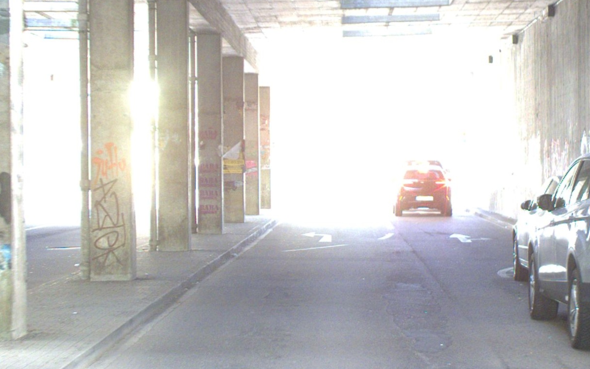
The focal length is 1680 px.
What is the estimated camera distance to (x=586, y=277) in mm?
14147

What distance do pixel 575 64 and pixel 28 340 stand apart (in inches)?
955

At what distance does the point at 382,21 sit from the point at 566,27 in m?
4.61

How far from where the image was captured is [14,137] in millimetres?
13249

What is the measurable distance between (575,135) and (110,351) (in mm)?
24189

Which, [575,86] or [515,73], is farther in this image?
[515,73]

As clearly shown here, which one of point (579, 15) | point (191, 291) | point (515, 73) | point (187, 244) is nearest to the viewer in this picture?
point (191, 291)

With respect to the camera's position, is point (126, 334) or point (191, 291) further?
point (191, 291)

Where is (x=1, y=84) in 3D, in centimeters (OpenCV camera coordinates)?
(-230, -77, 1324)

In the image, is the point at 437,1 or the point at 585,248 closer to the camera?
the point at 585,248

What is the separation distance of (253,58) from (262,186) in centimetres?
776

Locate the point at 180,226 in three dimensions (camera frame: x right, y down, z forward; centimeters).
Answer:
(-187, 68, 2747)

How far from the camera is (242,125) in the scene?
136ft

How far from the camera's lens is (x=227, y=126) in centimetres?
3454

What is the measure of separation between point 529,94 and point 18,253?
112 feet

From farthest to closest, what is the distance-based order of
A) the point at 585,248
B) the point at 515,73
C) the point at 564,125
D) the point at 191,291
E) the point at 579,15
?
the point at 515,73, the point at 564,125, the point at 579,15, the point at 191,291, the point at 585,248

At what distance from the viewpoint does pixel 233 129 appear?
34.5 metres

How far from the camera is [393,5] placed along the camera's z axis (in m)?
36.1

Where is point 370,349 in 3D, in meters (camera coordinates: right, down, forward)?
(0.63, 1.36, 13.96)

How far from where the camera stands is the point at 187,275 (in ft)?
71.1

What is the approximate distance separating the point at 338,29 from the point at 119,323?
1064 inches

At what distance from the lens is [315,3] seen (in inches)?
1356

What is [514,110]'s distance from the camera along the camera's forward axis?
5094cm
